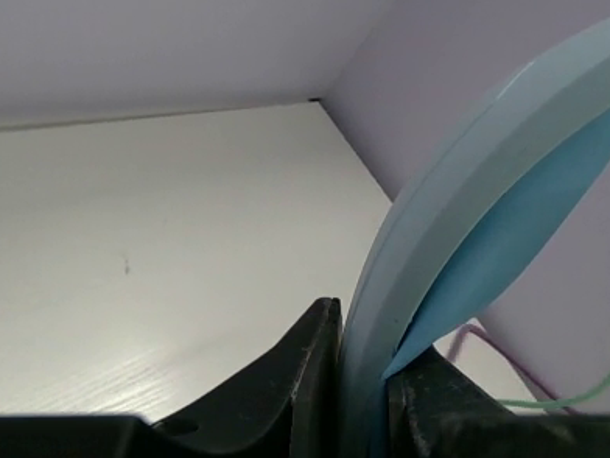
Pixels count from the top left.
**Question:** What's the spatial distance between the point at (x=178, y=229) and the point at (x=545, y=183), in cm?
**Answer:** 64.3cm

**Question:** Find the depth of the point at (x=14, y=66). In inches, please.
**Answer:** 25.2in

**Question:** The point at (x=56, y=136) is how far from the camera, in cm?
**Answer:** 71.2cm

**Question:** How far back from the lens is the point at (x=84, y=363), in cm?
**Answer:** 57.1cm

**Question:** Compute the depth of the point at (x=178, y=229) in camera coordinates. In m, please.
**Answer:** 0.716m

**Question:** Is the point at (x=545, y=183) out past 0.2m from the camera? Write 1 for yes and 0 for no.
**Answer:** 0

